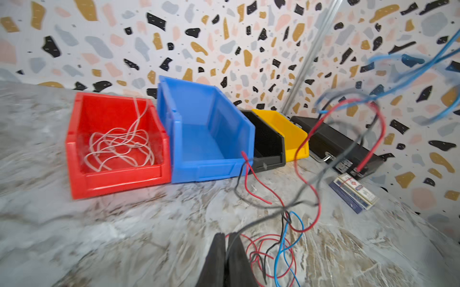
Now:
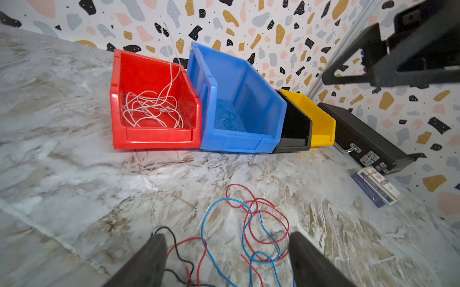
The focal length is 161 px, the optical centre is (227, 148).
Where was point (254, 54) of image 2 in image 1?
[226, 77]
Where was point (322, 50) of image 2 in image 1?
[289, 68]
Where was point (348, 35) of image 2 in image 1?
[310, 53]
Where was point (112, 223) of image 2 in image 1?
[69, 286]
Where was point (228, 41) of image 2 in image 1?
[200, 68]
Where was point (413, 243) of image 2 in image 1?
[394, 245]
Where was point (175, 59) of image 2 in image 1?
[148, 90]
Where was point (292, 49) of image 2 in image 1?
[261, 70]
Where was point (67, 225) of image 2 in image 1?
out of view
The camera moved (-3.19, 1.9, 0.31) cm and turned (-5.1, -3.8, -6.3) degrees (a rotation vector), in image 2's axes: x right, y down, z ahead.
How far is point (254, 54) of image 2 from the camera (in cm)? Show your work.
Match in image 1: (226, 77)
Lens distortion: small, but non-square pixels can throw off triangulation
Depth ≈ 61.3 cm
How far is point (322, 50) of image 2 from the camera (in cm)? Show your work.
Match in image 1: (289, 68)
Lens distortion: small, but non-square pixels can throw off triangulation
Depth ≈ 70.3 cm
